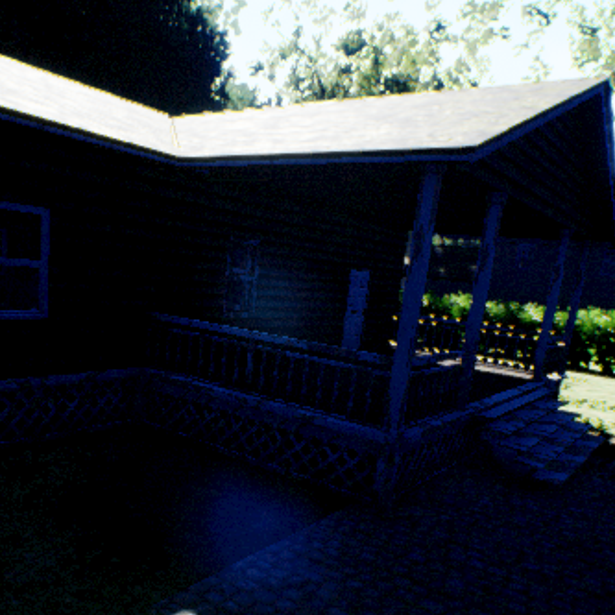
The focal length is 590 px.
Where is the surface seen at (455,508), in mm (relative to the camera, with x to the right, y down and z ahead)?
(2064, 2890, 8147)

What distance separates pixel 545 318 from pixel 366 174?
6.96 m

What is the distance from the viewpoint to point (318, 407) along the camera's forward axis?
27.6ft

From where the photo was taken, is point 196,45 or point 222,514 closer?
point 222,514

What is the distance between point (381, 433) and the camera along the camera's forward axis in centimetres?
772

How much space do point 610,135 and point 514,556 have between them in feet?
29.3

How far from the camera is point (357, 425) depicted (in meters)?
7.96

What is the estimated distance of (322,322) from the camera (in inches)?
602

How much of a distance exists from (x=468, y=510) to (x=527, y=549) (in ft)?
3.77

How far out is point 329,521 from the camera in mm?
7154

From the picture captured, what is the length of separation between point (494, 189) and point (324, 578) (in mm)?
6268

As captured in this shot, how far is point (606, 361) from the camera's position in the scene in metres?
26.4

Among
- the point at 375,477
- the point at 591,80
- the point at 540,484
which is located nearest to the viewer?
the point at 375,477

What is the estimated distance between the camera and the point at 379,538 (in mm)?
6850

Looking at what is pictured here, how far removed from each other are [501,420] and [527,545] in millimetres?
3766

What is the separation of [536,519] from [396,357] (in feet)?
10.2

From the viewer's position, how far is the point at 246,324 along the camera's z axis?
12.7 metres

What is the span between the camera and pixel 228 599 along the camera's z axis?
5094mm

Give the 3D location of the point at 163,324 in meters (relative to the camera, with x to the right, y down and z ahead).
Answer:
(-2.67, 0.39, 10.73)

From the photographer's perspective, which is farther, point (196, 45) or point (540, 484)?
point (196, 45)

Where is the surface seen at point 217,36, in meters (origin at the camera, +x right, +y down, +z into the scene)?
(-6.64, -18.51, 45.02)

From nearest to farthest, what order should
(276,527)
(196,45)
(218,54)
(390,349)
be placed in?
(276,527) < (390,349) < (196,45) < (218,54)

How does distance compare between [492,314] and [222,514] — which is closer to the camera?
[222,514]
